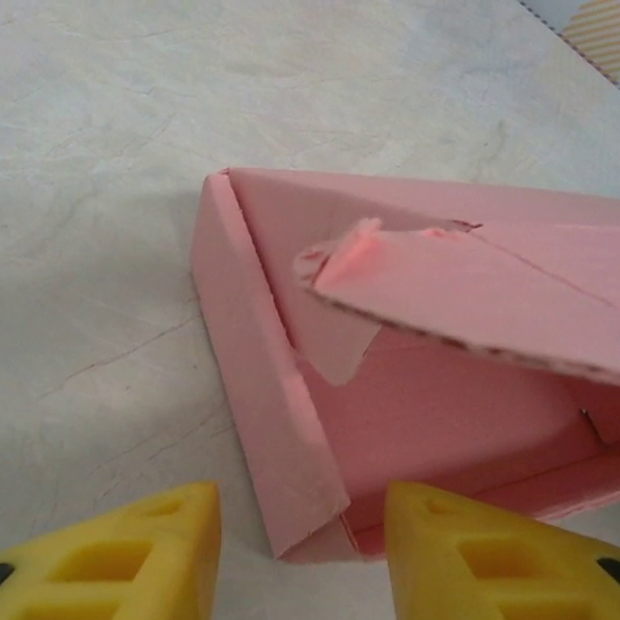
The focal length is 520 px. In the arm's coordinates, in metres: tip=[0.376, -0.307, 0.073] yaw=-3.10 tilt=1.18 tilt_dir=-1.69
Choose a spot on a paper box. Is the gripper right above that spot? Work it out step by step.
Paper box: pixel (581, 275)
Spot straight below the gripper: (302, 511)
Gap right in the image ≈ 0.011 m
Gap up in the image ≈ 0.010 m
Image right, in the arm's axes = (cos(yaw), sin(yaw)) = (cos(-3.10), sin(-3.10)) = (-0.999, -0.042)
Image up, in the arm's axes = (-sin(yaw), cos(yaw)) = (0.042, -0.999)
Move = gap right × image right + gap up × image up = 0.011 × (-0.999, -0.042) + 0.010 × (0.042, -0.999) = (-0.011, -0.010) m
Target = tip + move = (0.376, -0.307) + (-0.011, -0.010) = (0.365, -0.317) m
Distance to move = √((-0.011)² + (-0.010)²) = 0.015 m
Lined up (within 0.02 m)? 0.015 < 0.02, so yes
